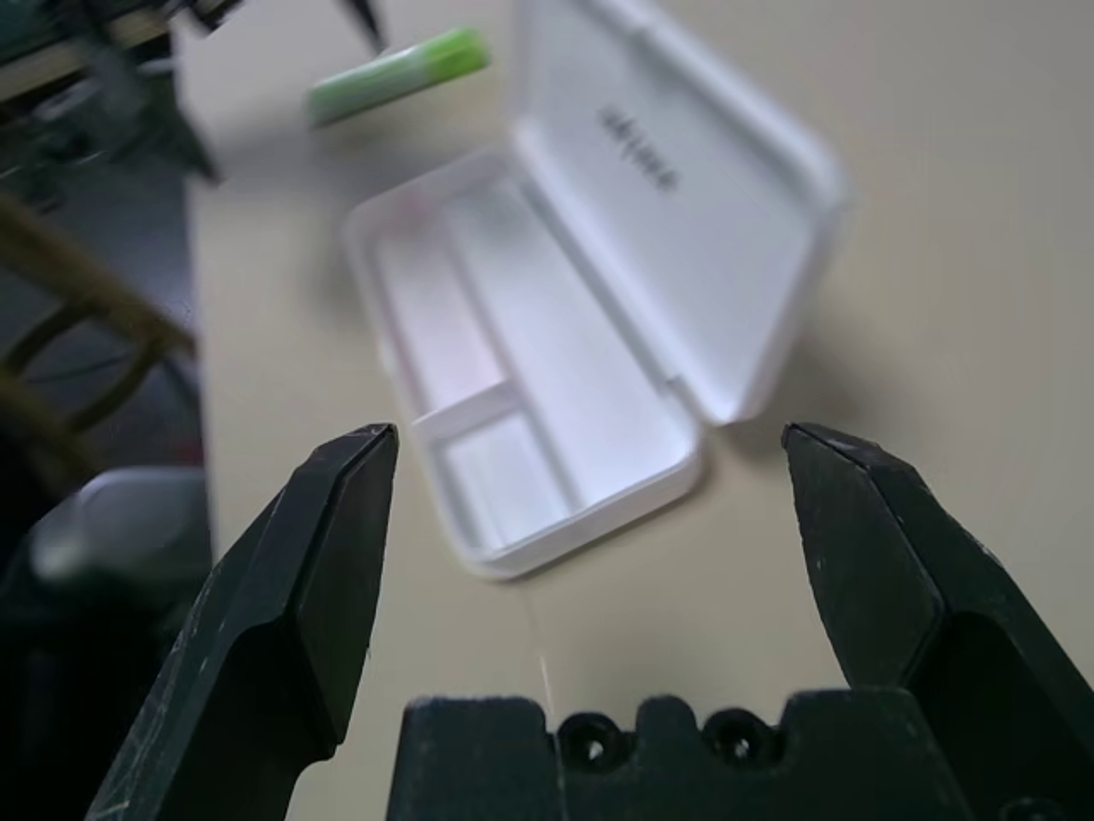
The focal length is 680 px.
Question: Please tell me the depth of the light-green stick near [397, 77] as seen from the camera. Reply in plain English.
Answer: The distance from the camera to the light-green stick near [397, 77] is 39 cm.

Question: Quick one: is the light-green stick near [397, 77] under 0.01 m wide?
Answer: no

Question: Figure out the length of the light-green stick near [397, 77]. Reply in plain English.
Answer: The estimated length of the light-green stick near [397, 77] is 11 cm.

